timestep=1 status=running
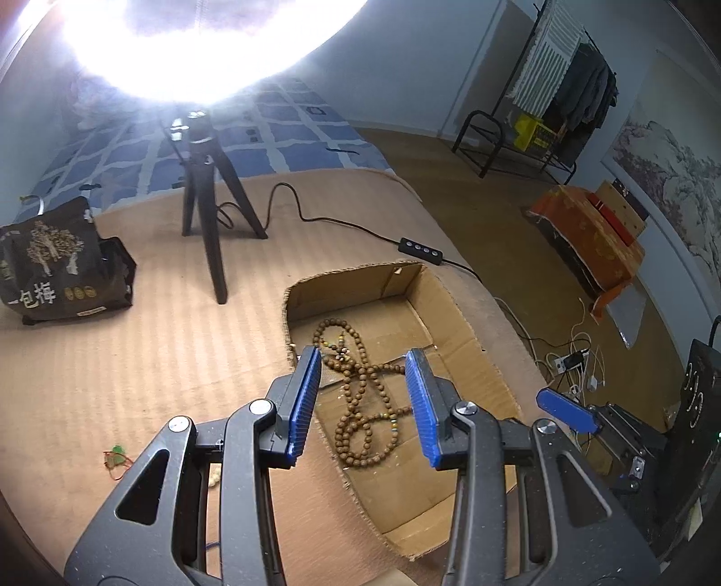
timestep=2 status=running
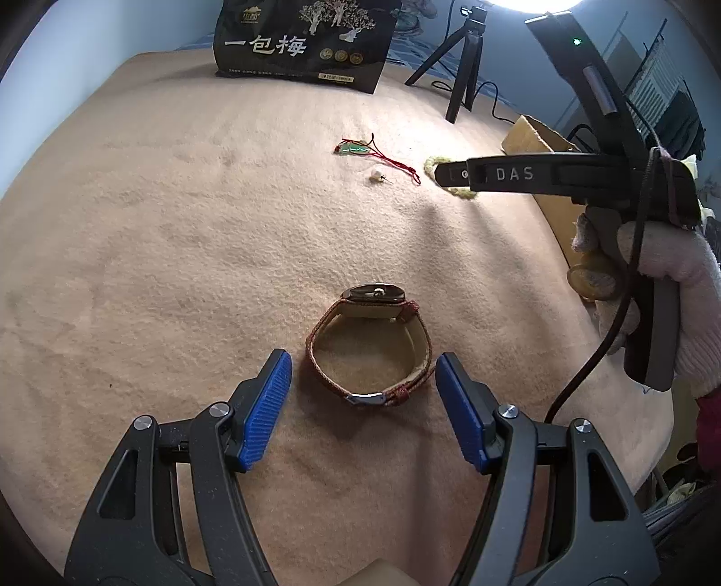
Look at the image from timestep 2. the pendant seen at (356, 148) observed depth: 0.22 metres
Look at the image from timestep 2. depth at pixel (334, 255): 0.16 metres
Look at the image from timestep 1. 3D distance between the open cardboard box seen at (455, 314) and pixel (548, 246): 1.41 metres
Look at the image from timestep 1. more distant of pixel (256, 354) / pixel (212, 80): pixel (256, 354)
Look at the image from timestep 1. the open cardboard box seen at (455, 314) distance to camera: 0.29 metres
